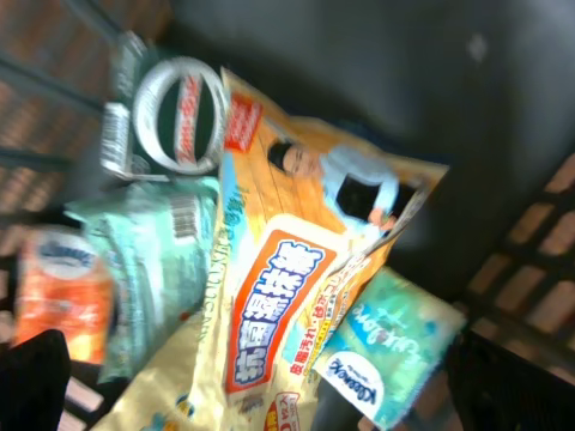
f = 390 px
[request] In the picture, if the barcode label at <183, 204> slid a little to the right, would the sideways gap between the barcode label at <183, 204> and the green packet at <383, 352> widen?
[reply] no
[request] If objects in the photo were listed from top to bottom, which of the green packet at <383, 352> or the barcode label at <183, 204> would come earlier?
[reply] the barcode label
[request] What sign is the green packet at <383, 352>'s horizontal offset from centre if rightward counts as positive, positive or negative?
[reply] positive
[request] Swinging the camera right or left would put the green pack at <164, 115> closer to the centre of view. Which is it?
[reply] left
[request] Suppose the wrist-camera picture is spun 180 degrees. Of the green pack at <164, 115> or the green packet at <383, 352>, which ends up closer to the image's bottom?
[reply] the green pack
